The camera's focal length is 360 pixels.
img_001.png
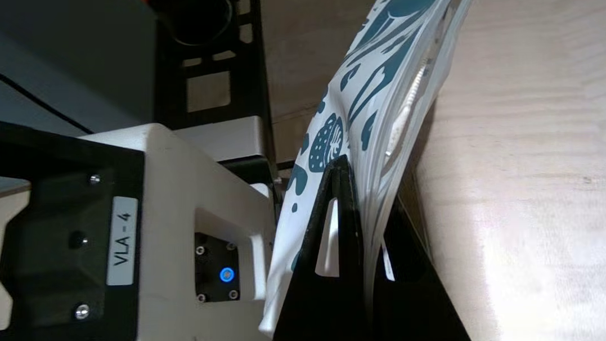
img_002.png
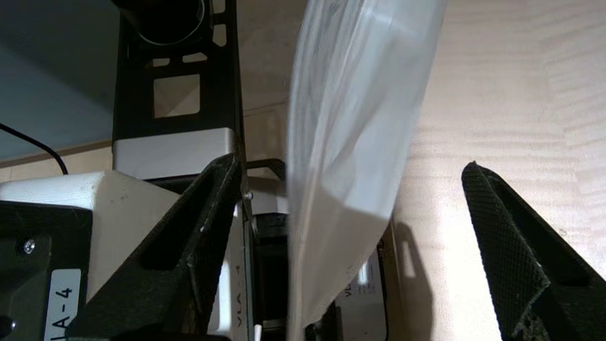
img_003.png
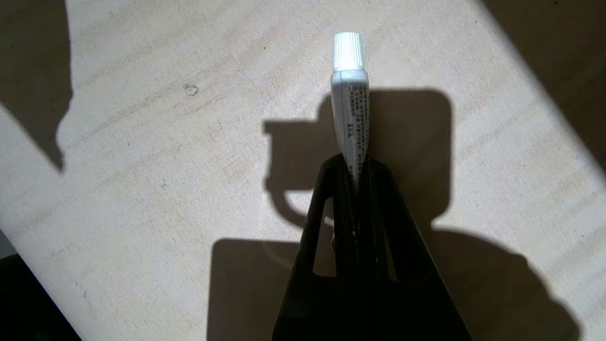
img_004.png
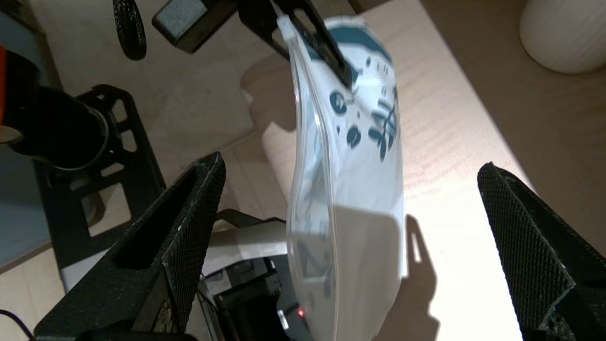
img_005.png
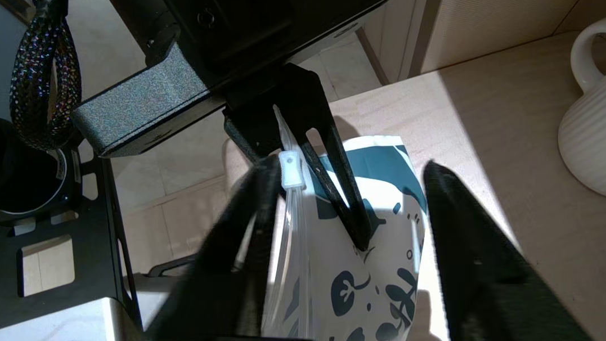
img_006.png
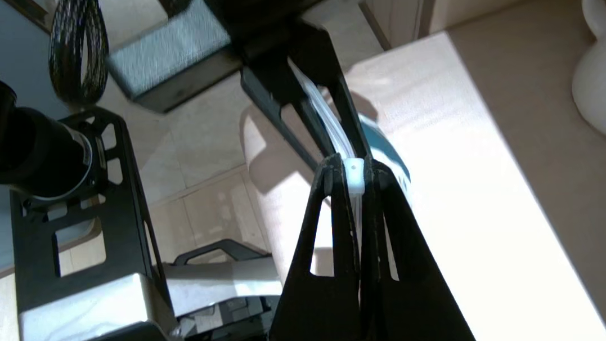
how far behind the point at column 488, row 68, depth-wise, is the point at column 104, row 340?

3 in

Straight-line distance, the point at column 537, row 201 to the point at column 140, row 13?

63 in

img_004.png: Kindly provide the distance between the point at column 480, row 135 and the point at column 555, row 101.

3 in

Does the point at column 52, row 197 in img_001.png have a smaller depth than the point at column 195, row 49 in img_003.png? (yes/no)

No

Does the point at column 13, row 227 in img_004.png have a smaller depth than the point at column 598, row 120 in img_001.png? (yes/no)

No

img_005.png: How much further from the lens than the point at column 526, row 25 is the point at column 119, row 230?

6 in

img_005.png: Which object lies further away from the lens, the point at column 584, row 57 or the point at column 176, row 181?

The point at column 176, row 181

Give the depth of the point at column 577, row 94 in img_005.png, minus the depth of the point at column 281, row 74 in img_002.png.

-37 in

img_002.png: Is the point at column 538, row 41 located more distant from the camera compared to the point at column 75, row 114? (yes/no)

No

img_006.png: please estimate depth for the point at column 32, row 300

16 in

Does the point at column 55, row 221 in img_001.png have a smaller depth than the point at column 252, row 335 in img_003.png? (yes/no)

No

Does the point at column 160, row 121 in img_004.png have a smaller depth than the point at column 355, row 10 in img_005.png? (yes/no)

No

